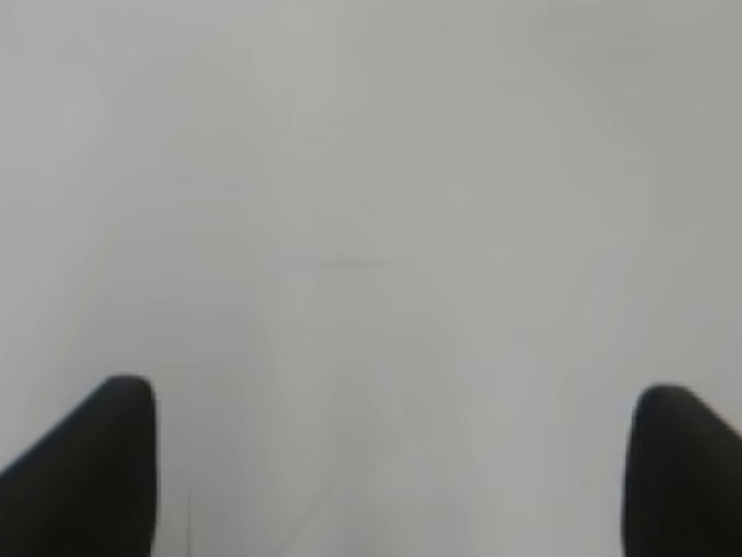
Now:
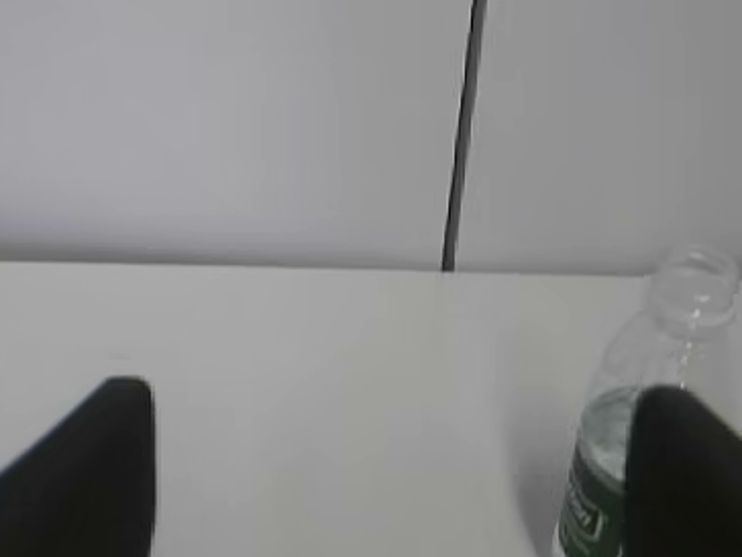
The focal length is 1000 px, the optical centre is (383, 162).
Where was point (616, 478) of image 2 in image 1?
out of view
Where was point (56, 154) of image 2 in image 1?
out of view
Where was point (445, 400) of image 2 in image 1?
out of view
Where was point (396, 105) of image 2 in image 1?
out of view
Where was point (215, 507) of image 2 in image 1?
out of view
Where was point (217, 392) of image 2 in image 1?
out of view
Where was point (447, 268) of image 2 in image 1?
out of view
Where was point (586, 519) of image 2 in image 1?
out of view
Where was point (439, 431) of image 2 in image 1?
out of view
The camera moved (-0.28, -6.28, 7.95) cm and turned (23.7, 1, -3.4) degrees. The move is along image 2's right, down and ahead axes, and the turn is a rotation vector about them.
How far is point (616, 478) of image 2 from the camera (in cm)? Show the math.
Match in image 1: out of view, so can't triangulate
Depth ≈ 38.9 cm
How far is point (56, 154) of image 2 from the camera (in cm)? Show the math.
Match in image 1: out of view, so can't triangulate
Depth ≈ 62.7 cm
